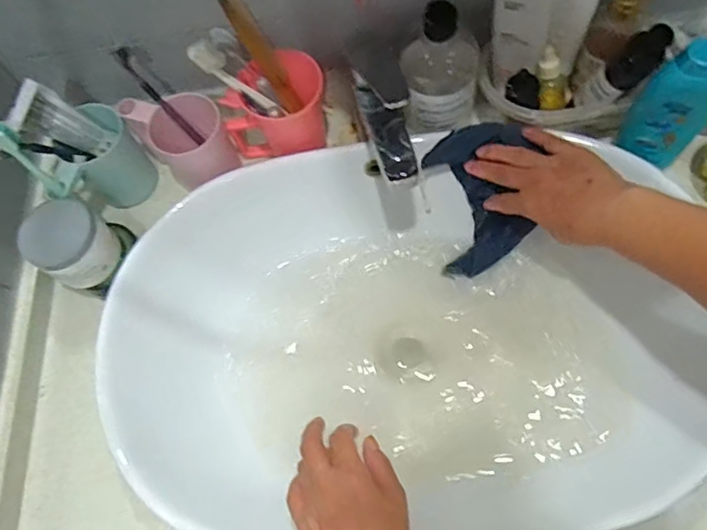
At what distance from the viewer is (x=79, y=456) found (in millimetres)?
578

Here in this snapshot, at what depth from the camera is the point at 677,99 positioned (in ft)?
1.678

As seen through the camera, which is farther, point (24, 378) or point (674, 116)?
point (24, 378)

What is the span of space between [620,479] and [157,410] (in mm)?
411

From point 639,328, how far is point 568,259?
0.339ft

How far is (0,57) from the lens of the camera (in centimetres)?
59.9

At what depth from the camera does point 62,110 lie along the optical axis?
573 millimetres

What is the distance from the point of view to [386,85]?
22.94 inches

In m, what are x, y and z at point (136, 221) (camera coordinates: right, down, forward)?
(-0.249, -0.050, 0.655)

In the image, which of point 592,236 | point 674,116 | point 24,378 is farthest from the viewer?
point 24,378

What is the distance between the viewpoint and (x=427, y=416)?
0.576m

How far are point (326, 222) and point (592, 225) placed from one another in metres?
0.283

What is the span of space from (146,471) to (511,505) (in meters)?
0.319

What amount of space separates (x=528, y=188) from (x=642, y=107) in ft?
0.436

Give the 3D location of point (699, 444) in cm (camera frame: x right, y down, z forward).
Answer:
(28.0, 14.5, 46.3)

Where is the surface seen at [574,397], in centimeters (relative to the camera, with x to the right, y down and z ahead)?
(21.1, 12.7, 54.6)

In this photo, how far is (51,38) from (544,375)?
2.023ft

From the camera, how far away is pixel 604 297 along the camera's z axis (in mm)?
589

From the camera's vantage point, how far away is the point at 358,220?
0.645 meters

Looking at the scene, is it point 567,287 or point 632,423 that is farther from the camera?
point 567,287

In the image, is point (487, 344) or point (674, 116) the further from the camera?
point (487, 344)

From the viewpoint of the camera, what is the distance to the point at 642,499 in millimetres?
462

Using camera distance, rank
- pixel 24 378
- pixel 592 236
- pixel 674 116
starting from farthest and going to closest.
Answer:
pixel 24 378
pixel 674 116
pixel 592 236
